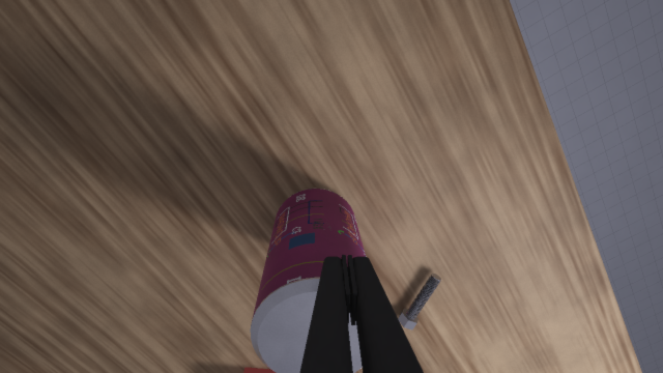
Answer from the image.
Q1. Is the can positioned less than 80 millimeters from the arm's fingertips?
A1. yes

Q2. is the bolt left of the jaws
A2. no

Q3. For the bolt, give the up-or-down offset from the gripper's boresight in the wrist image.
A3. 131 millimeters down

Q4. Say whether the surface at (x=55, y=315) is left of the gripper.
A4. yes

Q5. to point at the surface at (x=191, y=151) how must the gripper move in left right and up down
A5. 106 millimeters left, then 8 millimeters up

